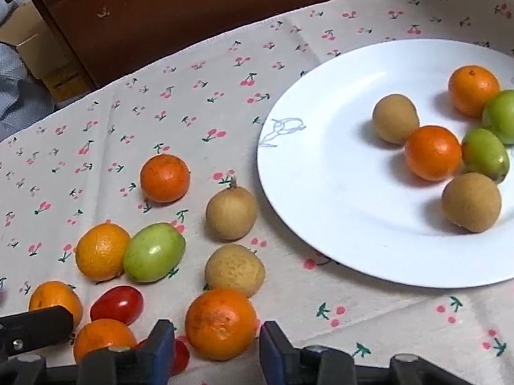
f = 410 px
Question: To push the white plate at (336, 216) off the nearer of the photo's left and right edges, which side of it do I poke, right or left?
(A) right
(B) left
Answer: B

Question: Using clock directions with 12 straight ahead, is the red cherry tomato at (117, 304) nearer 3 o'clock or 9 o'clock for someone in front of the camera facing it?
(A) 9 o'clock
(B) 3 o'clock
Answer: B

